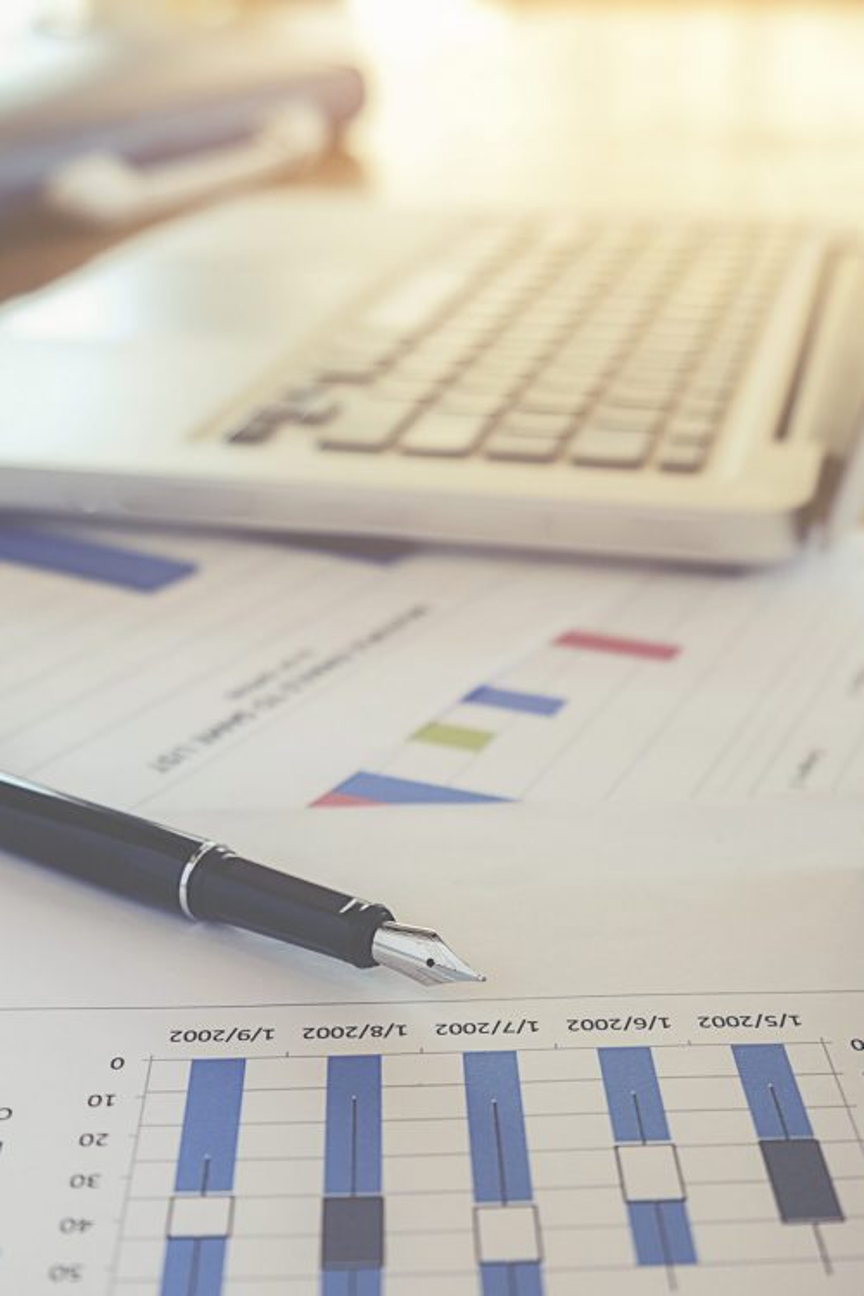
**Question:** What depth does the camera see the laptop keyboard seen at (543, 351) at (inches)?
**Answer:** Depth: 22.5 inches.

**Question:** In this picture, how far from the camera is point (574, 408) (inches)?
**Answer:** It's about 20.8 inches away.

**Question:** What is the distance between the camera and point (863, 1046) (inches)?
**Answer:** The camera is 14.2 inches from point (863, 1046).

